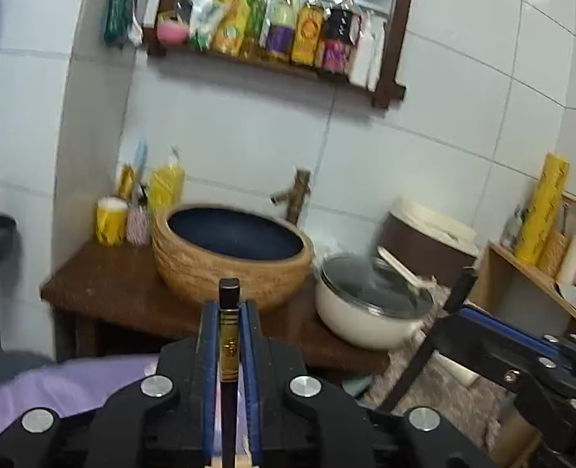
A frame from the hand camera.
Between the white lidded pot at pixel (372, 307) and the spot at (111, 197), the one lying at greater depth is the spot at (111, 197).
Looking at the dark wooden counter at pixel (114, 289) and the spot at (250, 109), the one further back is the spot at (250, 109).
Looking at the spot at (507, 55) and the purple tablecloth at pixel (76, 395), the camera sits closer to the purple tablecloth at pixel (76, 395).
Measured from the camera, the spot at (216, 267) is 29.4 in away.
